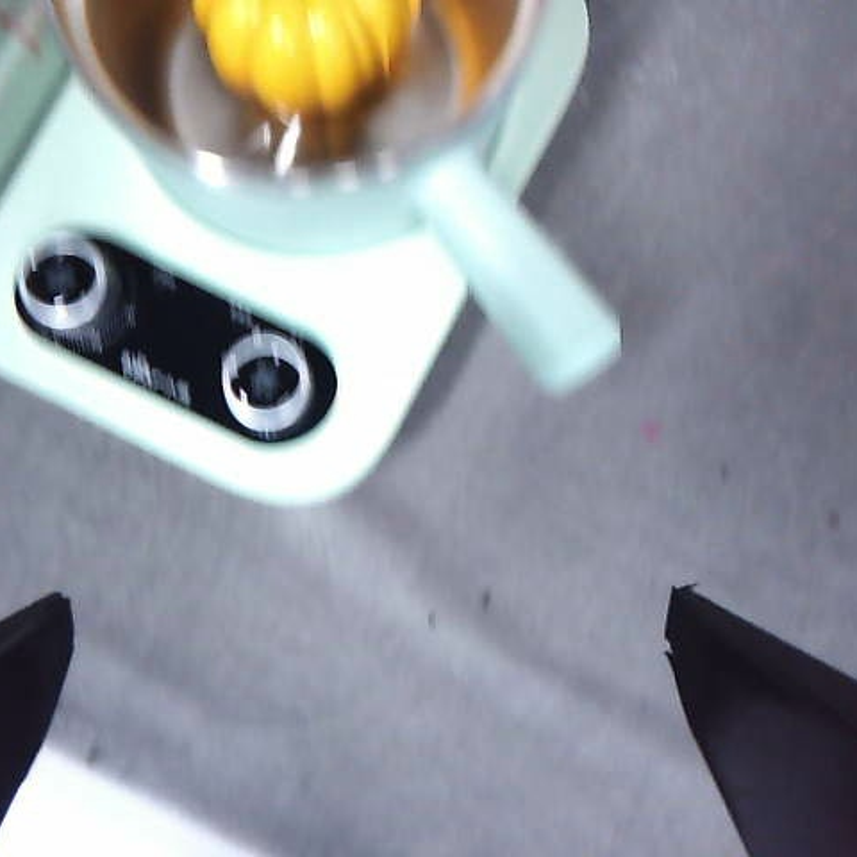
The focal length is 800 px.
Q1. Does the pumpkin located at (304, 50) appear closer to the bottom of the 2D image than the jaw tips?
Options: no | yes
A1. no

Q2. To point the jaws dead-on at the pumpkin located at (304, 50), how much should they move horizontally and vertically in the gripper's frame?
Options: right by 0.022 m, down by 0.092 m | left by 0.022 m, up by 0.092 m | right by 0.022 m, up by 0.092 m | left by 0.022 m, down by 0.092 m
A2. left by 0.022 m, up by 0.092 m

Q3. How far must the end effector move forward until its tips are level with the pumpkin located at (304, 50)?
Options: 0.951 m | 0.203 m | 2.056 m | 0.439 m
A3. 0.203 m

